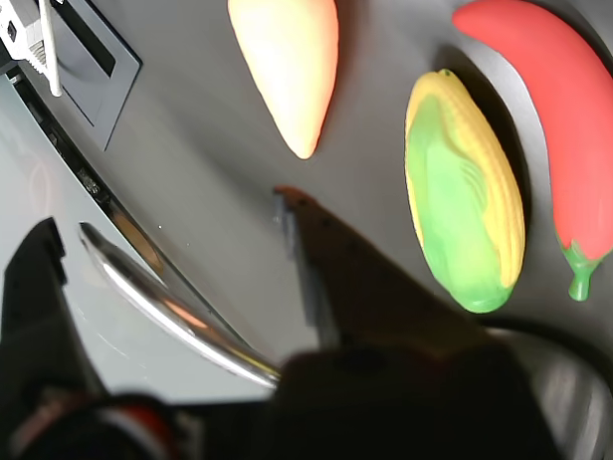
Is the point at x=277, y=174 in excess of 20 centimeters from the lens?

yep

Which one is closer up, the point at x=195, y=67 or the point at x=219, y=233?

The point at x=195, y=67 sits closer.

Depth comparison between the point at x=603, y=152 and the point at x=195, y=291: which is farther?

The point at x=195, y=291 is the farther one.

